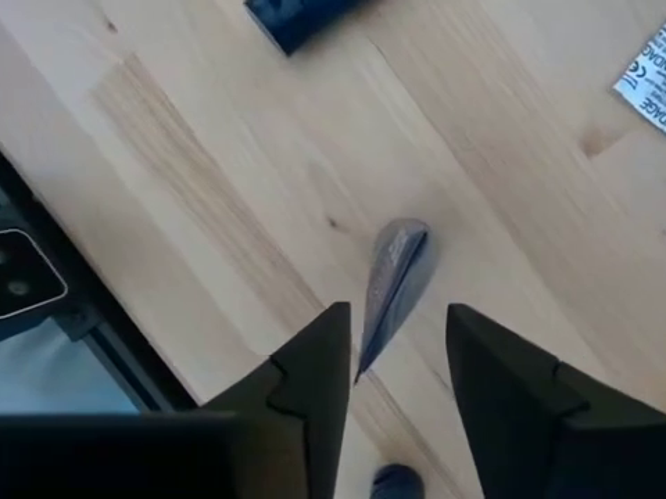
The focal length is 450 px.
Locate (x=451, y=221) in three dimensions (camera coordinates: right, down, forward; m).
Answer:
(0.056, -0.013, 0.208)

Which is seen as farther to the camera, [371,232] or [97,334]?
[97,334]

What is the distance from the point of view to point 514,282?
0.21 meters

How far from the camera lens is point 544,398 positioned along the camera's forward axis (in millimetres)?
62

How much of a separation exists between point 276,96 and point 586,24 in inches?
5.47

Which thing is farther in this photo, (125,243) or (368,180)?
(125,243)

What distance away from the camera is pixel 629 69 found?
0.18m

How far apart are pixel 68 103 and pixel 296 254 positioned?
14.1cm

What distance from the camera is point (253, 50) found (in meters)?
0.21

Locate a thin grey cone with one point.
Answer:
(390, 290)

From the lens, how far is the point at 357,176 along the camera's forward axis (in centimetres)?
21.3

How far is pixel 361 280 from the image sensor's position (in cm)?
22.1

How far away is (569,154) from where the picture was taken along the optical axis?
192mm

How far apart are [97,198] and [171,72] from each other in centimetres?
7.7

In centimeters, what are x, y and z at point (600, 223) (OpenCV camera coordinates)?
(12.0, -1.1, 19.4)

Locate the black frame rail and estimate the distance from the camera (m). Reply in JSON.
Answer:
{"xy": [125, 334], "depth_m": 0.253}

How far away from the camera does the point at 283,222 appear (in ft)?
0.74

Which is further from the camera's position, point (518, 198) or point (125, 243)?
point (125, 243)

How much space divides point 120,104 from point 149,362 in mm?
137
